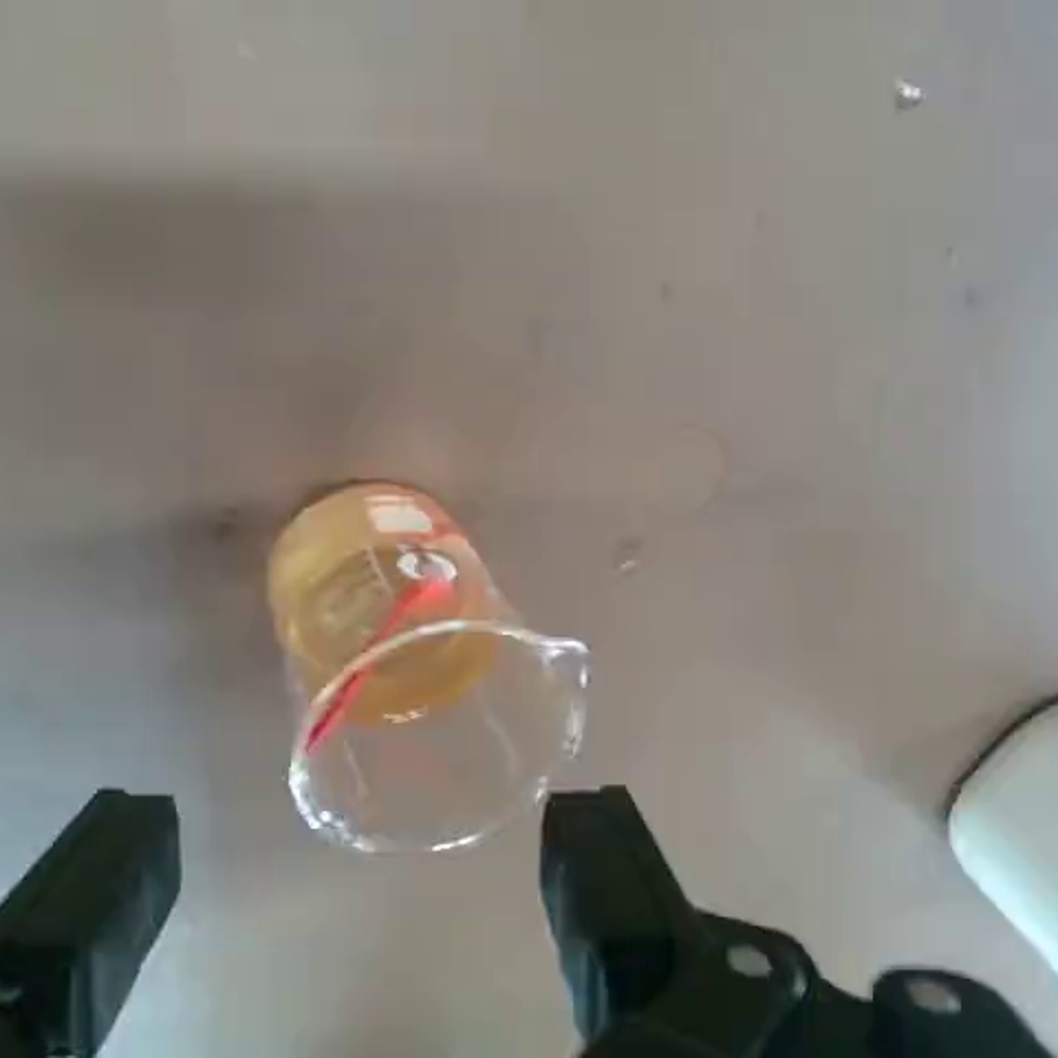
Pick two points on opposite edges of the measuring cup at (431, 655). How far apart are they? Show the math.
Physical size ≈ 11.1 cm
Edges: (413, 489), (452, 846)
Size in pixels = √((452 − 413)² + (846 − 489)²) = 359 px
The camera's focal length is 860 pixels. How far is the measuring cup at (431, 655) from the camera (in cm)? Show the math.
Distance from the camera = focal length × physical size / size in pixels = 860 × 11.1 / 359 = 26.6 cm
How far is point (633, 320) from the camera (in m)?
0.280
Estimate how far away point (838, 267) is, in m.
0.289
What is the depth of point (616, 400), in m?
0.292
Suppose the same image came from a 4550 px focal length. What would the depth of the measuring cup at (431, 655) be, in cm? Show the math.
Distance from the camera = focal length × physical size / size in pixels = 4550 × 11.1 / 359 = 140.7 cm
